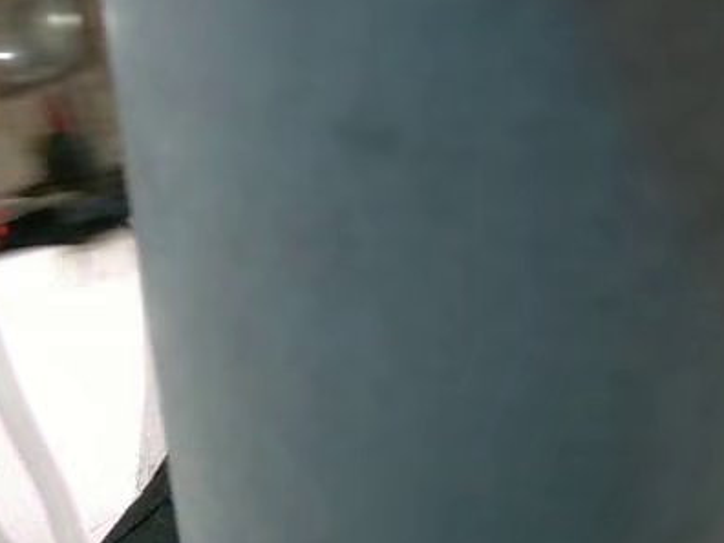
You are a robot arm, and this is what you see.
What distance separates the spot at (432, 198) from the camera? Measure in cm. Use a full sentence.
The camera is separated from the spot at (432, 198) by 4.9 cm.
depth of the leg seen at (485, 317)
Measure in cm. Use a full sentence.
From the lens, the leg seen at (485, 317) is about 5.1 cm away.
Depth reading at the spot at (434, 377)? Measure in cm. Use a full sentence.
The spot at (434, 377) has a depth from the camera of 5.2 cm.
What distance is there between the leg seen at (485, 317) and the spot at (646, 249)? Measure in cm. Use a full sentence.
Measured in 3D, the distance from the leg seen at (485, 317) to the spot at (646, 249) is 1.1 cm.
distance the spot at (423, 383) and the spot at (434, 377)
Measure in cm. Use a full sentence.
The 3D distance between the spot at (423, 383) and the spot at (434, 377) comes to 0.1 cm.
Depth of the spot at (302, 63) from the viewer? Measure in cm. Use a full sentence.
The distance from the camera to the spot at (302, 63) is 4.9 cm.
What's the z-distance of the spot at (646, 249) from the camera? Measure in cm. Use a full sentence.
The spot at (646, 249) appears at a camera distance of 5.0 cm.
